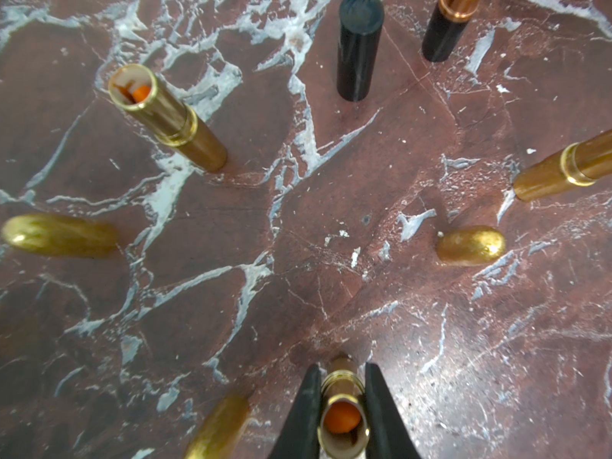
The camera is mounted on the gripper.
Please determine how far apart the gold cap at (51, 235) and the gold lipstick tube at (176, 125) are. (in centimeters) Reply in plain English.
In the real scene, the gold cap at (51, 235) and the gold lipstick tube at (176, 125) are separated by 7 centimeters, point to point.

